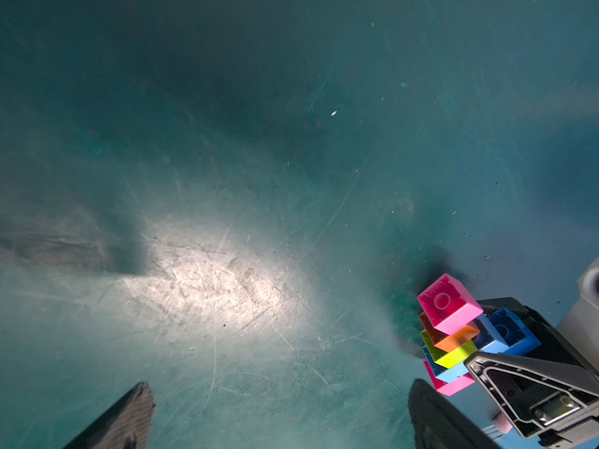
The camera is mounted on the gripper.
The pink brick @ [451, 308] vs. the lime green brick @ [446, 359] — which is nearer the gripper?

pink brick

